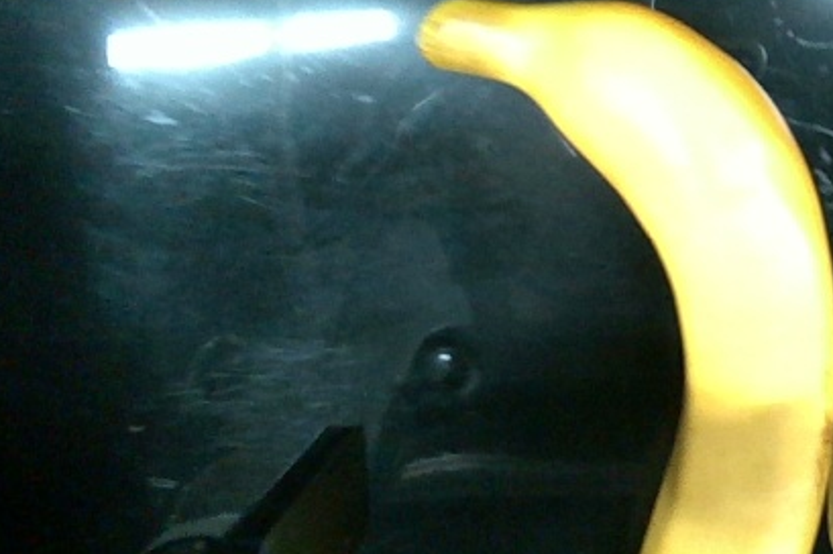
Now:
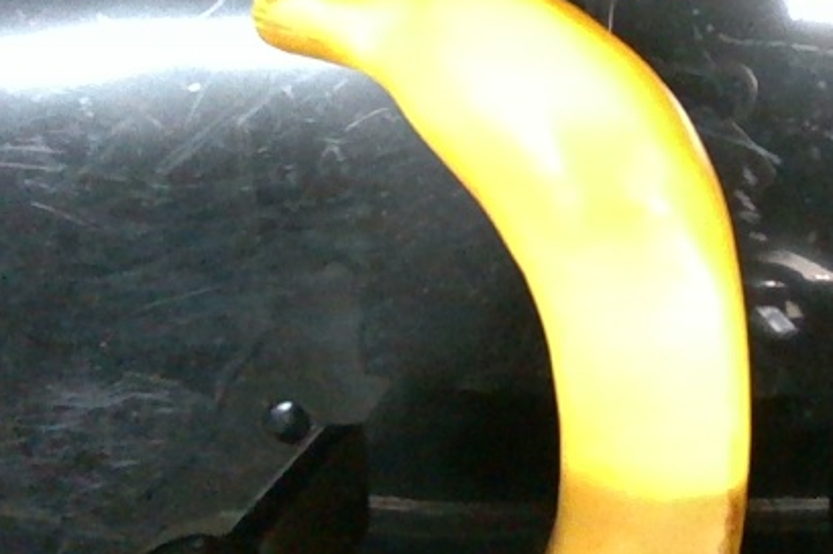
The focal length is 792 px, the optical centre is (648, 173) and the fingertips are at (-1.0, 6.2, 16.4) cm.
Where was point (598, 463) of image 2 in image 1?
[719, 389]
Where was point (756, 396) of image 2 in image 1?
out of view
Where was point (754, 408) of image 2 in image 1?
out of view
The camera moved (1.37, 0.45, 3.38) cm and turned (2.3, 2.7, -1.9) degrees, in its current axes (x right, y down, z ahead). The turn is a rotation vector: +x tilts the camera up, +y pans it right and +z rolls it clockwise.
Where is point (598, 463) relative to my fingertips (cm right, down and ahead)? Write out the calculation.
Match in image 1: (719, 389)
Lens distortion: small
Corrected for the turn = (719, 389) rotated by (-2.3, -2.7, 1.9) degrees = (674, 425)
Disparity in x = 674 - 598 = 76 px
Pixels from centre = 674 - 648 = 26 px
Depth = (focal length × move right - pixels from centre × move ahead) / disparity = (792 × 1.37 - 26 × 3.38) / 76 = (1085.04 - 87.88) / 76 = 997.16 / 76 = 13.1 cm
Right of the camera = (x - centre x) × depth / focal length = (598 - 648) × 13.1 / 792 = -0.8 cm
Down from the camera = (y - centre y) × depth / focal length = (463 - 173) × 13.1 / 792 = 4.8 cm
Offset = (right, down, depth) - fingertips = (-0.8, 4.8, 13.1) - (-1.0, 6.2, 16.4) = (0.2, -1.4, -3.3) cm
Between the fingers? maybe
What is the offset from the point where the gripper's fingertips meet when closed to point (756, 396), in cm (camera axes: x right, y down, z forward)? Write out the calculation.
Match in image 1: out of view, so can't triangulate
Estimated depth ≈ 16.8 cm
Right of the camera = (x - centre x) × depth / focal length = (756 - 648) × 16.8 / 792 = 2.3 cm
Down from the camera = (y - centre y) × depth / focal length = (396 - 173) × 16.8 / 792 = 4.7 cm
Offset = (right, down, depth) - fingertips = (2.3, 4.7, 16.8) - (-1.0, 6.2, 16.4) = (3.3, -1.5, 0.4) cm
Between the fingers? maybe
